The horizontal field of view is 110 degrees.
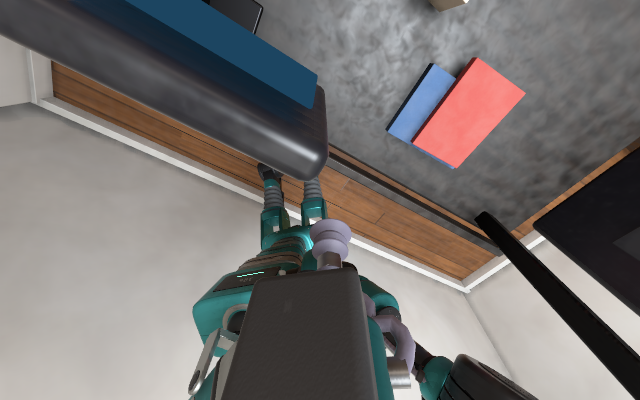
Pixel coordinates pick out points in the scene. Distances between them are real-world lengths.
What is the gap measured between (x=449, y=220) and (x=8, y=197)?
170.3 centimetres

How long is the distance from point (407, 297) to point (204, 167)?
5.790 ft

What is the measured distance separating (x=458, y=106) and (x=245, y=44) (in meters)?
0.528

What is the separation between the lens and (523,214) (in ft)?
2.600

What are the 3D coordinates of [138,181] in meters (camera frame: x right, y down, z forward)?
(-1.035, -0.105, 1.290)

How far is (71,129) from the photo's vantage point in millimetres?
1325

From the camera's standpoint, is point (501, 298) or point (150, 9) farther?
point (501, 298)

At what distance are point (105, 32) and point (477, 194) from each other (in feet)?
2.943

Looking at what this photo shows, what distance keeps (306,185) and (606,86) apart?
2.970 ft

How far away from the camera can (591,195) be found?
0.724 metres

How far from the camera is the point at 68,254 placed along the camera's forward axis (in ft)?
2.869

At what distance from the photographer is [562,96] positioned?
23.03 inches

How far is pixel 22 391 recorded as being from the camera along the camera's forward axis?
0.603 m

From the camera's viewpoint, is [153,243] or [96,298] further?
[153,243]

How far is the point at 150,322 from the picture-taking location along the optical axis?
0.846 meters

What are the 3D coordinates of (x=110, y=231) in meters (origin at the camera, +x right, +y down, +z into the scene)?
(-0.939, 0.141, 1.014)

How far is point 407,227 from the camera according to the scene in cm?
185.0

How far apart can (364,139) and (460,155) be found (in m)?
0.265

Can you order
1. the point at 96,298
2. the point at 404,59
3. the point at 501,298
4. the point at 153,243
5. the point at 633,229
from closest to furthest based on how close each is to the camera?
the point at 404,59
the point at 633,229
the point at 96,298
the point at 153,243
the point at 501,298

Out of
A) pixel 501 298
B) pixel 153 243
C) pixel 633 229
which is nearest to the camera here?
pixel 633 229

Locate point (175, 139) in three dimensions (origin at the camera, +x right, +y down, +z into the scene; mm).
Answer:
(-933, -391, 1461)

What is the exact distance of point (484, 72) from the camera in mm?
513
